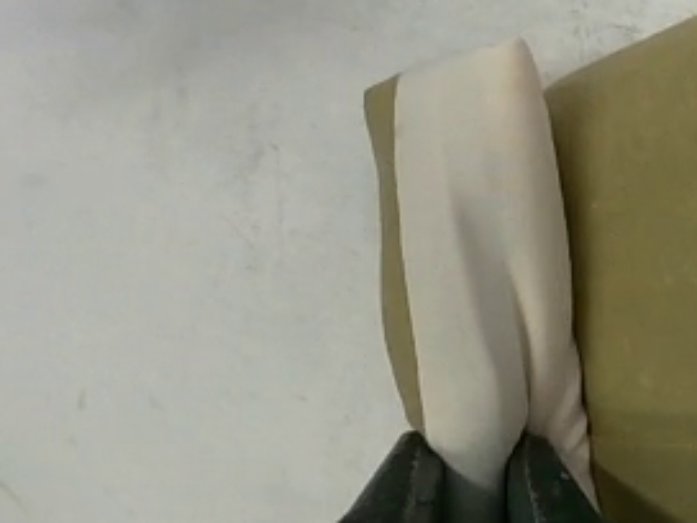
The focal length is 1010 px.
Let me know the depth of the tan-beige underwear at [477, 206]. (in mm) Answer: 135
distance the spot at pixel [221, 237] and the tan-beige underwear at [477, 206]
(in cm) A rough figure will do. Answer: 8
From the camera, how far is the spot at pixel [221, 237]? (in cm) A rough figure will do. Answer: 21
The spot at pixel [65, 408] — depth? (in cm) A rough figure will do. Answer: 24
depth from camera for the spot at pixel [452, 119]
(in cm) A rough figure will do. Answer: 14
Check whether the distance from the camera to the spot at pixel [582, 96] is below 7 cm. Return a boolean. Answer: false
